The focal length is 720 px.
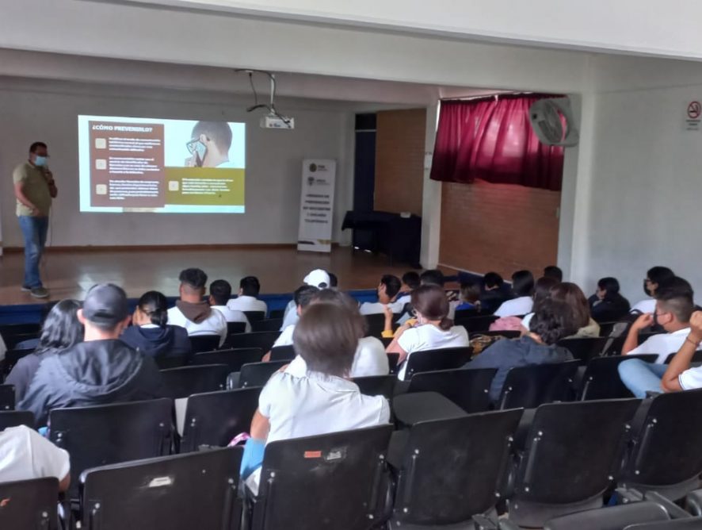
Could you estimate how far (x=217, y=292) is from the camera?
5.39 meters

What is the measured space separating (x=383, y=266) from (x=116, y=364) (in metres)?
8.47

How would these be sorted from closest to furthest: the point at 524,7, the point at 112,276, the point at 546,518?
the point at 546,518
the point at 524,7
the point at 112,276

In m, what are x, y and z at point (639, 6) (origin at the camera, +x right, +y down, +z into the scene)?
(1.98, -1.77, 4.97)

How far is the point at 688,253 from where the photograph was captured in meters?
6.82

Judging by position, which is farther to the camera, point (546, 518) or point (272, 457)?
point (546, 518)

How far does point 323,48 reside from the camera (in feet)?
21.5

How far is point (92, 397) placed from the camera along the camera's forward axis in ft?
8.04

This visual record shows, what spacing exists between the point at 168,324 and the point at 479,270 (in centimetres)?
699

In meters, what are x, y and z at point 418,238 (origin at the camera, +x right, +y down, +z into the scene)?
(1.04, -0.41, 11.12)

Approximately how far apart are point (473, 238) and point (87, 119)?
616cm

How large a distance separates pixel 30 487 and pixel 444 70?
607 centimetres

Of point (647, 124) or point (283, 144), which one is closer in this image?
point (647, 124)

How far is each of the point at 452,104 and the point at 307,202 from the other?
11.4 ft

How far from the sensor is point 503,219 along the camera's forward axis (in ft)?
32.1

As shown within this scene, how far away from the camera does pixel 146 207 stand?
11.8 metres

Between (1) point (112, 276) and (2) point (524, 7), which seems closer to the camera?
(2) point (524, 7)

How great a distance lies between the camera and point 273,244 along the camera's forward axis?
42.1ft

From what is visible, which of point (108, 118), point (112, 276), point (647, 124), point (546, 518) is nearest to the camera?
point (546, 518)

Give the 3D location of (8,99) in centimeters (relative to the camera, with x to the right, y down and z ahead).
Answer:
(-505, -244, 1065)

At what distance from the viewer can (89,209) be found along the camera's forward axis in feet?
37.6

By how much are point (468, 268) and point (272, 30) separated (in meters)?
5.26

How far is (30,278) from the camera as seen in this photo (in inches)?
309
